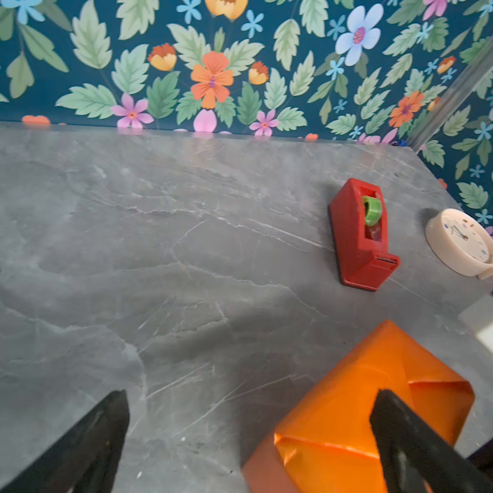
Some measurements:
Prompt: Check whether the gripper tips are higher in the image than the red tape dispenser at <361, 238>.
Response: no

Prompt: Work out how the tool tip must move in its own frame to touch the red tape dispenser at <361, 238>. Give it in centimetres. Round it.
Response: right 16 cm, then down 8 cm, then forward 29 cm

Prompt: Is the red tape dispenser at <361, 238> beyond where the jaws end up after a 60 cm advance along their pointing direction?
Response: no

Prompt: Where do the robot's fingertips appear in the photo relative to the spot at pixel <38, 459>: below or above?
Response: above

